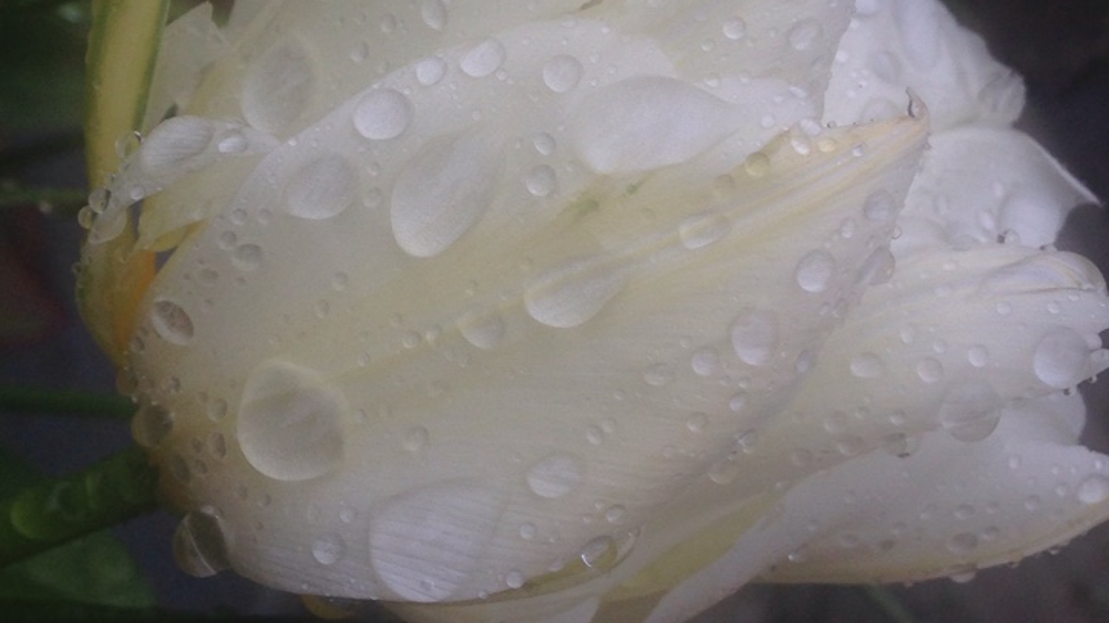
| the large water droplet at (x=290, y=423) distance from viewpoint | 12 centimetres. |
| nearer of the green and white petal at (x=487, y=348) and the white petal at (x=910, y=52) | The green and white petal. |
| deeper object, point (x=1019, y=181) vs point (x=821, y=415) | Point (x=1019, y=181). |
